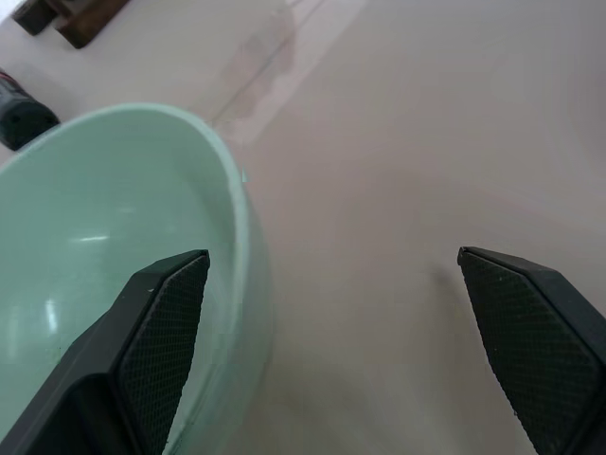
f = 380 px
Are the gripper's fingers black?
Yes
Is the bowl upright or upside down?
Upright
What's the spatial distance between the bowl at (96, 237) and the point at (182, 323)? (in centimetres) Return JSON.
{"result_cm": 10.9}
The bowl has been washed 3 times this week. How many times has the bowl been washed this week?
3 times
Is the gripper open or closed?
Open
